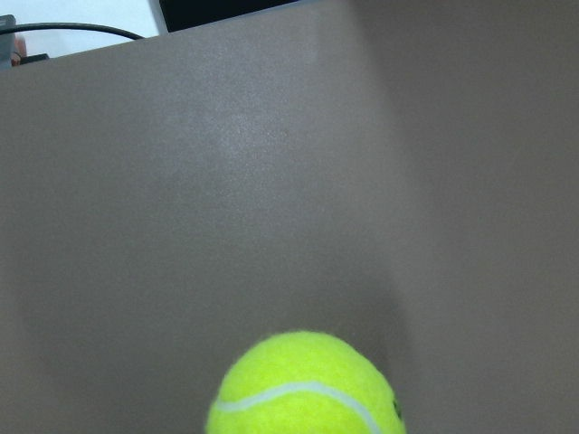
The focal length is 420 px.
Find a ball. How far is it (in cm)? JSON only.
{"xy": [302, 382], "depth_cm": 12.9}
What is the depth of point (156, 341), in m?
0.183
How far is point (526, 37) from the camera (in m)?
0.236
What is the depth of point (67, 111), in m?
0.205
